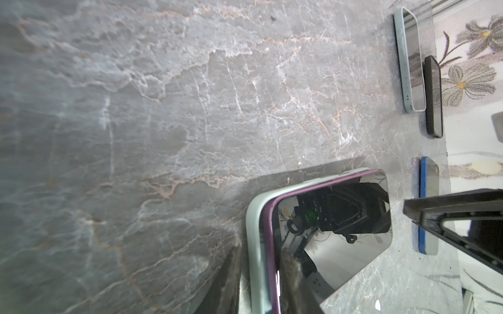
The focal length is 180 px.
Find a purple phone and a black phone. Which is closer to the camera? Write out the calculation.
Purple phone: pixel (329, 220), depth: about 11.8 cm
Black phone: pixel (432, 68), depth: about 34.8 cm
Depths: 11.8 < 34.8
Closer to the camera: purple phone
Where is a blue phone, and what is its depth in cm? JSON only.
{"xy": [430, 172], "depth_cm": 29.9}
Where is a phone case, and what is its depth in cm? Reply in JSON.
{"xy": [259, 286], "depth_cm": 9.0}
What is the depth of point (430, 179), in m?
0.295
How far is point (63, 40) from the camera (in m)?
0.066
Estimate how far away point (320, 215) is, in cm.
11.5
